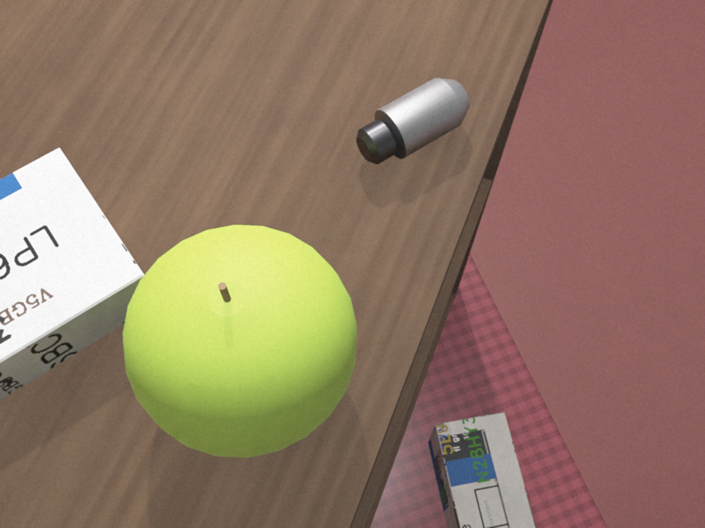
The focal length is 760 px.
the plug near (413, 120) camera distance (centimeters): 33
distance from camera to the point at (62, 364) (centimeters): 30
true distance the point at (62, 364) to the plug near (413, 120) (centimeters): 18
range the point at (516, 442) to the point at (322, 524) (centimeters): 53
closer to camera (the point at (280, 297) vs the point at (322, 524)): point at (280, 297)
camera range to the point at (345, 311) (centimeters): 25
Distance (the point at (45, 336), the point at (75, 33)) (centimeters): 17
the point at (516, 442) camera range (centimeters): 77
